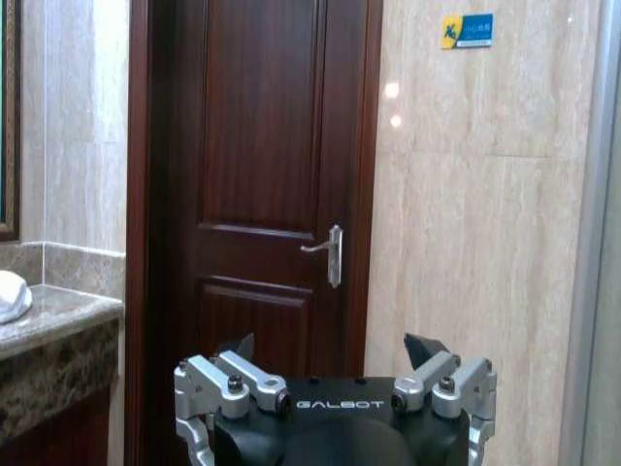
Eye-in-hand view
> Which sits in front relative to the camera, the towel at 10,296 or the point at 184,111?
the towel at 10,296
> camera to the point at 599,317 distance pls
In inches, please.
about 29.9 inches
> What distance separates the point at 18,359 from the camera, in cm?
about 81.0 centimeters
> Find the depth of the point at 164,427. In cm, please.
about 121.9 centimeters
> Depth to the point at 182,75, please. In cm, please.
about 115.4 centimeters
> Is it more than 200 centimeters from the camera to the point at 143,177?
no
